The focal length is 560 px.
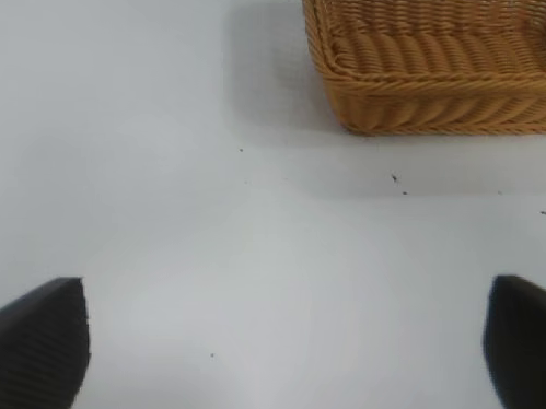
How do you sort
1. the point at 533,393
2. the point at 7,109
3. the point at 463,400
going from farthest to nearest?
the point at 7,109 → the point at 463,400 → the point at 533,393

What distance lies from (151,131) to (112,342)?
16.6cm

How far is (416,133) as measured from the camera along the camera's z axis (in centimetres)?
43.0

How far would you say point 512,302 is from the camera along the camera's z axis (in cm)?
10.9

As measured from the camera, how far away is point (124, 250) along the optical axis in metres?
0.366

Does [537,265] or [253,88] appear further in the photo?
[253,88]

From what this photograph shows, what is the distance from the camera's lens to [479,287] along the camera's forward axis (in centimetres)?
35.8

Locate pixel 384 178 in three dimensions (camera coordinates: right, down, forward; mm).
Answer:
(81, -19, 407)

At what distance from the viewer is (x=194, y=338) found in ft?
1.091

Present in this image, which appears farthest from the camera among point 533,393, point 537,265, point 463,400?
point 537,265

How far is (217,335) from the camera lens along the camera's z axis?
0.334 m

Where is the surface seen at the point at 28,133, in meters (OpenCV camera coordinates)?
(-0.178, -0.052, 0.423)

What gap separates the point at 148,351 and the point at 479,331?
19.2 centimetres

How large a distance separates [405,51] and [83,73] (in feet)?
0.873

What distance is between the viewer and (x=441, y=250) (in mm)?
371

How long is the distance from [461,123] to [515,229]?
8.7cm

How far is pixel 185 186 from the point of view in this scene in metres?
0.398

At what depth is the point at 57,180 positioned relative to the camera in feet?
1.307

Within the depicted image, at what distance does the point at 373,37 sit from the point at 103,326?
324 millimetres

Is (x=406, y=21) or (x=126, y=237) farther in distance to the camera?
(x=406, y=21)

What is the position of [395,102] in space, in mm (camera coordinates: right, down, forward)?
(82, -68, 374)

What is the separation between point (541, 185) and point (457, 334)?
0.143 metres

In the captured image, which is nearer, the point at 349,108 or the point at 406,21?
the point at 349,108
